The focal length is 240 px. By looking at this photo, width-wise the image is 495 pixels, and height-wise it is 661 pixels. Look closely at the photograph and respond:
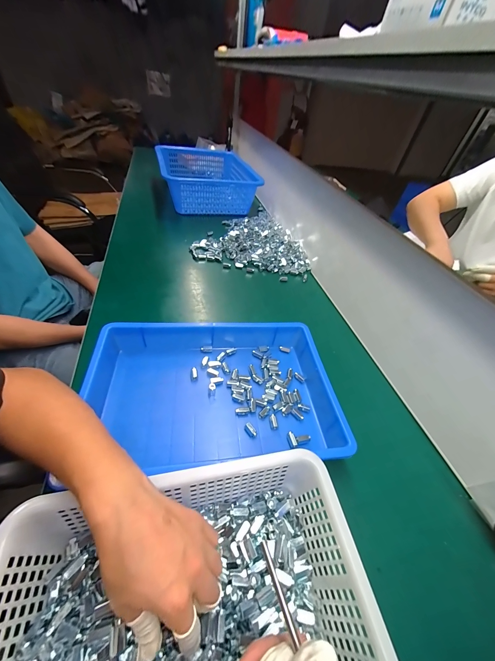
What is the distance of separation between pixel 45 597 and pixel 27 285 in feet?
2.11

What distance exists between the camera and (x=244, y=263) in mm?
709

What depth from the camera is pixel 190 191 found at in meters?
0.83

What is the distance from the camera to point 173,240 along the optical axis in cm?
77.3

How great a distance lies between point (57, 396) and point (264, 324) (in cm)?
32.4

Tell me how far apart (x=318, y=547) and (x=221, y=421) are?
0.19 meters

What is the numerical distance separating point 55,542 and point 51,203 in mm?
1628

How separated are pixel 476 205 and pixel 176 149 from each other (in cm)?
118.3

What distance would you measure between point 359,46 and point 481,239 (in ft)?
2.72

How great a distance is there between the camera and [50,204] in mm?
1312

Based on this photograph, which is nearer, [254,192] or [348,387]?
[348,387]

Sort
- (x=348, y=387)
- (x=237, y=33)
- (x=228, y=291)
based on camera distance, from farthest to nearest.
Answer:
(x=237, y=33), (x=228, y=291), (x=348, y=387)

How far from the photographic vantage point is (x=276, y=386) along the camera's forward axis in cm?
43.7

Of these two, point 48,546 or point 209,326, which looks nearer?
point 48,546

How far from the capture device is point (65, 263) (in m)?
0.81

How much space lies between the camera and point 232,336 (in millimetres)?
475

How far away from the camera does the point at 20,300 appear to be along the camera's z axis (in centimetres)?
58.6

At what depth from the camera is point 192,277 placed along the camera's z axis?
644 millimetres

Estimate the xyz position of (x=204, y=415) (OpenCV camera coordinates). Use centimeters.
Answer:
(-6.9, 13.7, 39.0)

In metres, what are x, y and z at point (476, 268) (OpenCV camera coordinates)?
(0.626, -0.171, 0.667)

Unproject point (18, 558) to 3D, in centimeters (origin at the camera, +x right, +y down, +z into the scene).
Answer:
(-20.4, 20.3, 21.7)

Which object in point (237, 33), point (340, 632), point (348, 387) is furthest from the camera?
point (237, 33)

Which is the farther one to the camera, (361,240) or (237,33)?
(237,33)
